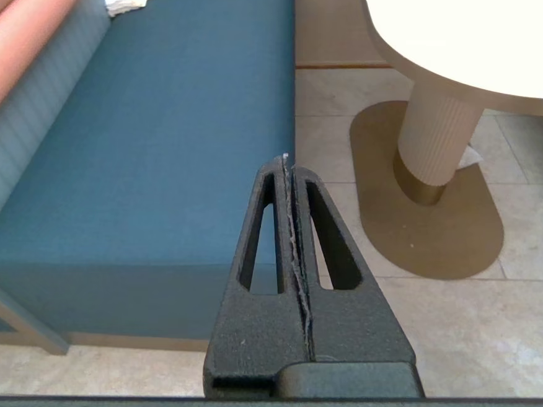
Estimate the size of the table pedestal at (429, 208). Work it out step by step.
True span ≈ 46.3 cm
Edge pixels: (411, 99), (441, 278)
Span in pixels = √((441 - 411)² + (278 - 99)²) = 181 px
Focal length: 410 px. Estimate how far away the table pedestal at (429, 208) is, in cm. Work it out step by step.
Distance from the camera = focal length · true span / span in pixels = 410 · 46.3 / 181 = 104.9 cm
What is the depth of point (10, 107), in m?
0.693
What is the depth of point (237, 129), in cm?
75.6
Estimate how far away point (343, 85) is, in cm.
153.9
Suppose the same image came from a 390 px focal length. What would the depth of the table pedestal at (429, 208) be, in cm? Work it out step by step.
Distance from the camera = focal length · true span / span in pixels = 390 · 46.3 / 181 = 99.8 cm
